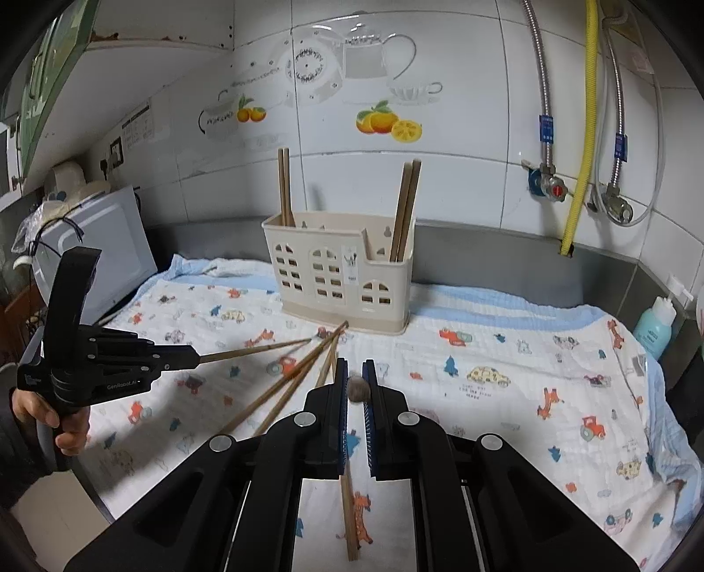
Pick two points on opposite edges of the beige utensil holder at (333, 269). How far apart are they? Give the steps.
Real span ≈ 15.5 cm
Edges: (331, 324), (339, 213)
Span in pixels = √((339 − 331)² + (324 − 213)²) = 111 px
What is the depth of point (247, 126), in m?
0.39
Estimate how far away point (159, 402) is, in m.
0.27
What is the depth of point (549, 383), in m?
0.25
